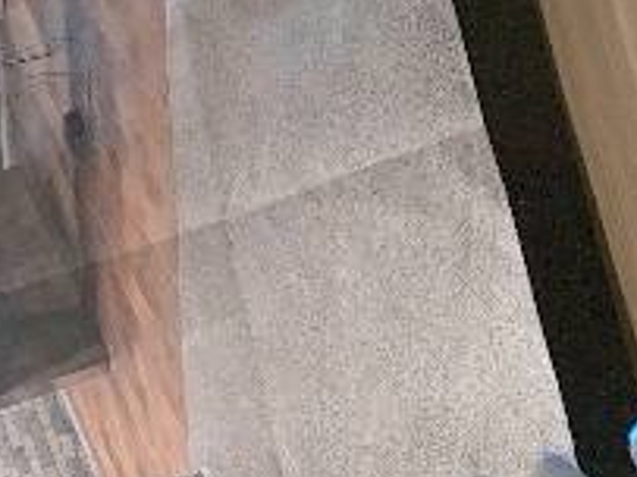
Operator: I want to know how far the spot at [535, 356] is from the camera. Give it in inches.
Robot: 17.6 inches
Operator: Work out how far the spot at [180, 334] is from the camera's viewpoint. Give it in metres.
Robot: 0.511 metres
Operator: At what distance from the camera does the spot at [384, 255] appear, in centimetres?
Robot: 49.2 centimetres
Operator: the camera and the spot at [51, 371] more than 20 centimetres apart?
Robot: Yes
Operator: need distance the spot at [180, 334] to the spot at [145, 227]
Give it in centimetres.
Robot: 8.3 centimetres
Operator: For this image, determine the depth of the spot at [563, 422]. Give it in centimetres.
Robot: 43.2 centimetres
